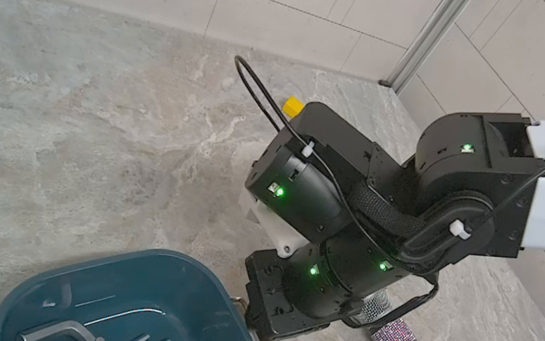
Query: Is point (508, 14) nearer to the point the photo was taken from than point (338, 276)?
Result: No.
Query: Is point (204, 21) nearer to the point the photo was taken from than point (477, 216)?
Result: No.
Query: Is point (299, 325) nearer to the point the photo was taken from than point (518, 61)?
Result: Yes.
